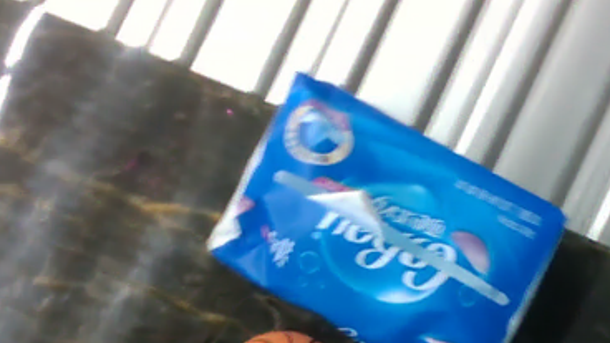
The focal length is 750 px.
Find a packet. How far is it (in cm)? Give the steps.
Position in the image: (372, 227)
Opposite edges: (249, 163), (523, 313)
Size in pixels = sqrt((523 - 249)^2 + (313 - 163)^2) = 312 px
Actual size: about 13.9 cm
Distance from the camera = focal length * actual size / size in pixels = 750 * 13.9 / 312 = 33.4 cm
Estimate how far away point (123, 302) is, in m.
0.380
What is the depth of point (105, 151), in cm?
38.2
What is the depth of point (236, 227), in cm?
34.3
